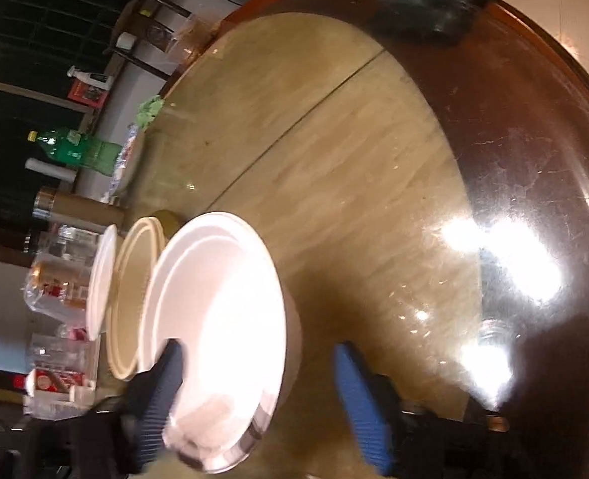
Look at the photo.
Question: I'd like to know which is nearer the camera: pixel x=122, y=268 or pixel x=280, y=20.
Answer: Pixel x=122, y=268.

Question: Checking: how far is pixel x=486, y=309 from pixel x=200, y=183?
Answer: Around 33.2 cm.

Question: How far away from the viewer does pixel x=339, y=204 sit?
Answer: Around 20.5 cm.

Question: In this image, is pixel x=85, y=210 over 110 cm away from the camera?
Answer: Nope.

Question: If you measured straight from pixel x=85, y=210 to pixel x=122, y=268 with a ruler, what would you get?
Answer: Around 31.3 cm.

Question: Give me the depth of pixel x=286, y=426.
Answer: Around 18.0 cm.

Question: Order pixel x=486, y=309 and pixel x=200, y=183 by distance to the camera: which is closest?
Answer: Pixel x=486, y=309.

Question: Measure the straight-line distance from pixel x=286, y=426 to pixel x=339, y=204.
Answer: Around 15.3 cm.

